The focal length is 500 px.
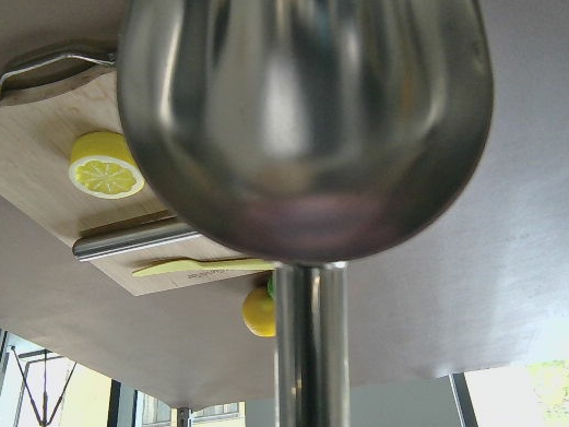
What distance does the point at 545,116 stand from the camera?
0.441 metres

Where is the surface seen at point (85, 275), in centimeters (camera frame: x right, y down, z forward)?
(-24.7, 7.7, 61.8)

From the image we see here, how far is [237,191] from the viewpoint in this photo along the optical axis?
10.8 cm

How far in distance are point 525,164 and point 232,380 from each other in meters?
0.755

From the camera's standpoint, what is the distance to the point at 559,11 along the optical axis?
13.92 inches

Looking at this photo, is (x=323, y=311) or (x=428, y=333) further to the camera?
(x=428, y=333)

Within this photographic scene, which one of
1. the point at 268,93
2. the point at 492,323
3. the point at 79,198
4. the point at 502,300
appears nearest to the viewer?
the point at 268,93

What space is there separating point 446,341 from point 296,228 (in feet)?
2.942

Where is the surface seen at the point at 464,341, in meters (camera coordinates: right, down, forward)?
(0.328, 0.233, 0.933)

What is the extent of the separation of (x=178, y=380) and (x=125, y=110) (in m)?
0.986

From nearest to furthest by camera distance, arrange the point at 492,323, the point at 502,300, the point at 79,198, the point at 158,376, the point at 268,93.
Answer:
1. the point at 268,93
2. the point at 79,198
3. the point at 502,300
4. the point at 492,323
5. the point at 158,376

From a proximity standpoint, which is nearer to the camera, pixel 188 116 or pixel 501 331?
pixel 188 116

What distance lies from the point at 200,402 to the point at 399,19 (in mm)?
1208

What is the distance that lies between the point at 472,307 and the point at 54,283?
610mm

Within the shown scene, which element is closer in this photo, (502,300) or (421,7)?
(421,7)

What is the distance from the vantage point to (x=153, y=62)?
0.112 meters

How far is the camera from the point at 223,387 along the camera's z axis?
1079 millimetres

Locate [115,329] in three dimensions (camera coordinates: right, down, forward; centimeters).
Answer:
(-26.0, 17.8, 76.6)

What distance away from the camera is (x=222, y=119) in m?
0.105

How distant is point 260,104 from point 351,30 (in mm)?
23

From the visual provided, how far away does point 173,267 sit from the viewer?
1.865 ft

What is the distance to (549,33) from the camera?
1.209ft

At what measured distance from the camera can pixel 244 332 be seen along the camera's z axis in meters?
0.818
